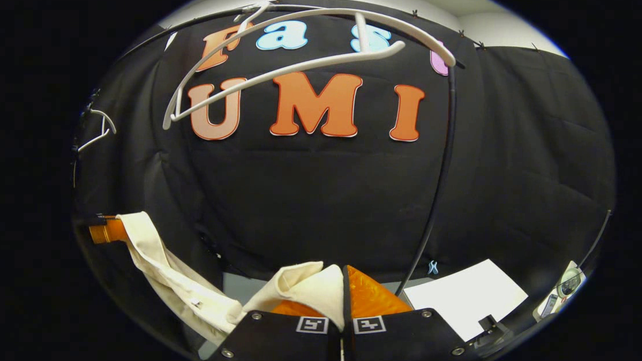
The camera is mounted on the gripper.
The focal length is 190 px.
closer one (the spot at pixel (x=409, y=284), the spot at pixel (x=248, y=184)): The spot at pixel (x=248, y=184).
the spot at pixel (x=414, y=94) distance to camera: 75.6 centimeters.
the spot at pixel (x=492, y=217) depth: 94.9 centimeters.
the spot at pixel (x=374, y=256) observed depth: 106.4 centimeters.
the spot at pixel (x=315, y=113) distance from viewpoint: 78.2 centimeters.
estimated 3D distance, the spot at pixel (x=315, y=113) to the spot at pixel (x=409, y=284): 150.0 centimeters.
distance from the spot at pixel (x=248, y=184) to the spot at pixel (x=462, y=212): 135.7 centimeters.
